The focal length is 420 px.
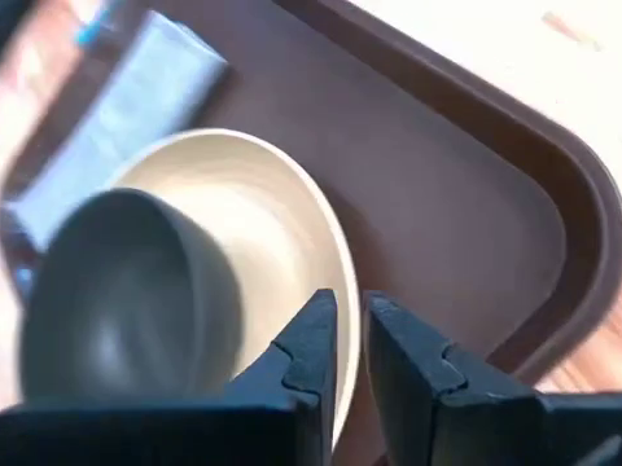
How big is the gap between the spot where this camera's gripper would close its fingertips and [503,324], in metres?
0.123

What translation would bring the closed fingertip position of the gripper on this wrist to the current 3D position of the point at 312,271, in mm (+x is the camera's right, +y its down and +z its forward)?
(-10, 3, 132)

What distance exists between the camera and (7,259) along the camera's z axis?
1.431 ft

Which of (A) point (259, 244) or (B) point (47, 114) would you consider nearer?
(A) point (259, 244)

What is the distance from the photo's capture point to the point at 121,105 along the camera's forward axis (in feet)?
1.222

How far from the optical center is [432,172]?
0.230 metres

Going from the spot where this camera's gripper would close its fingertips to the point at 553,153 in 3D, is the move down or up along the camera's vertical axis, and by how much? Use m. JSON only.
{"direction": "up", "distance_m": 0.055}

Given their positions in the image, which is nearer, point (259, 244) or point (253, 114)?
point (259, 244)

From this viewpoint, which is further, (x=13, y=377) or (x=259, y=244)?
(x=13, y=377)

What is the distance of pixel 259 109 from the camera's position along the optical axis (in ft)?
0.992

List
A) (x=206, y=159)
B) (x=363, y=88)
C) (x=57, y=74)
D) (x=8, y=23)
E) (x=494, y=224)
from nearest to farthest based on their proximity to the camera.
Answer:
(x=494, y=224) → (x=363, y=88) → (x=206, y=159) → (x=57, y=74) → (x=8, y=23)

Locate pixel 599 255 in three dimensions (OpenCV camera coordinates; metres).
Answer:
(0.119, 0.009, 0.171)

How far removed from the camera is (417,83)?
238mm

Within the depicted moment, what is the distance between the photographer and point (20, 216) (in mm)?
418

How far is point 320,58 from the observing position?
28.4cm

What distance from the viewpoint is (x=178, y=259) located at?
270mm

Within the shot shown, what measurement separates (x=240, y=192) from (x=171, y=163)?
60 millimetres

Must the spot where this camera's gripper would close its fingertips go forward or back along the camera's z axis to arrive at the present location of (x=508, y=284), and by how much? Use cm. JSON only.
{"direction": "forward", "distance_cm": 9.2}

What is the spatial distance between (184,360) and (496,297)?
18.1 centimetres

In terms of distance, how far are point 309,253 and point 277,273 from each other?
0.025 meters

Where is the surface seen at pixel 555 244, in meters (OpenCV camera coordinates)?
(0.114, 0.005, 0.194)

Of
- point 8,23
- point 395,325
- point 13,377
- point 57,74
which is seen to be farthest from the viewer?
point 8,23

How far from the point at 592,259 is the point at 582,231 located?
0.051ft

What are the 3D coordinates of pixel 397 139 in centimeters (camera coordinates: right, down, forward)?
(5.0, -5.4, 24.5)

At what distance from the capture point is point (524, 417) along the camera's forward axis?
39mm

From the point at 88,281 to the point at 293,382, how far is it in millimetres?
254

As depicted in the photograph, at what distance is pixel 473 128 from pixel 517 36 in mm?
57
